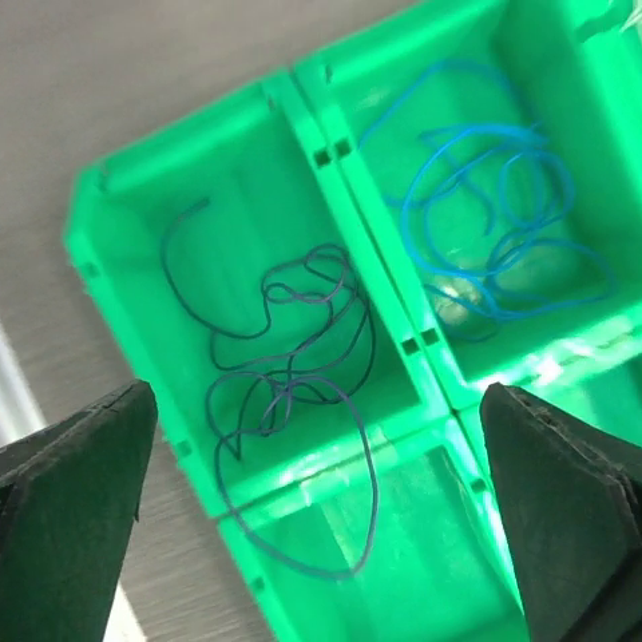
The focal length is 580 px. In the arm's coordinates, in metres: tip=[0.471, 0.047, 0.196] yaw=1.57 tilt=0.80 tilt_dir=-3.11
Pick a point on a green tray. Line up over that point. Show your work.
Green tray: pixel (514, 36)
Where the gripper would land: (342, 330)
Offset right in the image ≈ 0.086 m
Offset up in the image ≈ 0.149 m
Image right, in the arm's axes = (cos(yaw), sin(yaw)) = (cos(1.57), sin(1.57)) = (0.001, 1.000)
Image up, in the arm's axes = (-sin(yaw), cos(yaw)) = (-1.000, 0.001)
Move = offset right · image right + offset up · image up = 0.086 · (0.001, 1.000) + 0.149 · (-1.000, 0.001) = (-0.149, 0.086) m
New position = tip + move = (0.471, 0.047) + (-0.149, 0.086) = (0.322, 0.133) m
Length of the move = √((-0.149)² + 0.086²) = 0.172 m
Lined up to begin with (within 0.02 m)? 0.172 ≥ 0.02, so no
